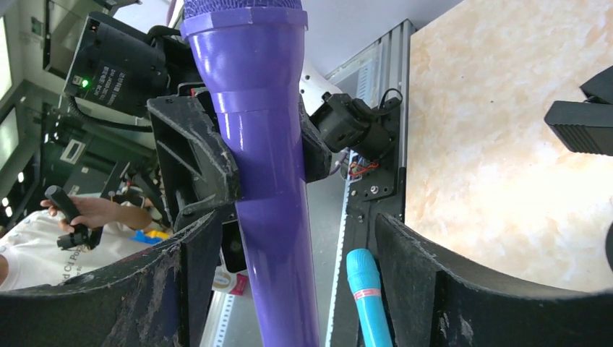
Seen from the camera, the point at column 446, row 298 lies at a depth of 2.9 in.
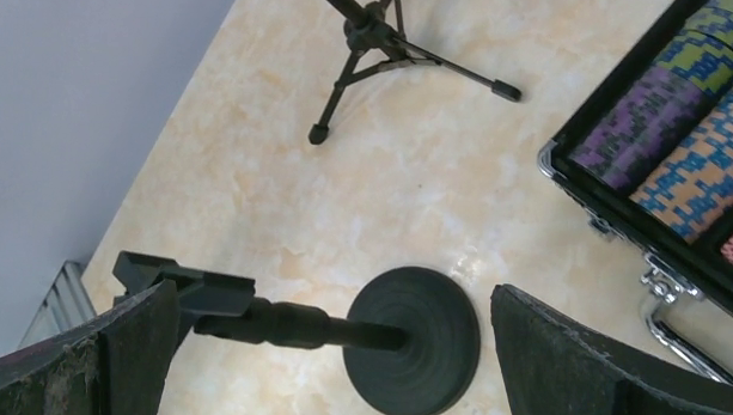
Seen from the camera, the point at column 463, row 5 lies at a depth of 17.4 in.
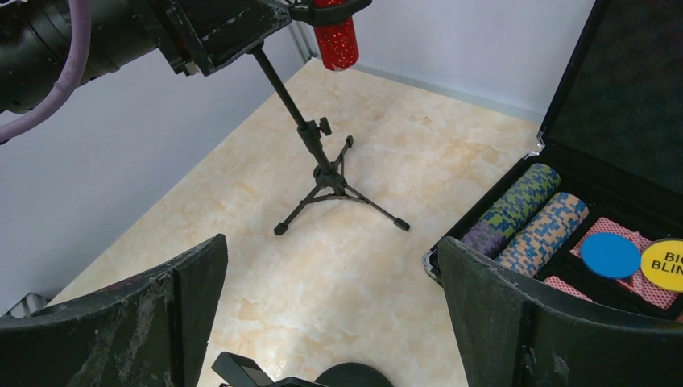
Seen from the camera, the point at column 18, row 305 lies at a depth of 23.9 in.
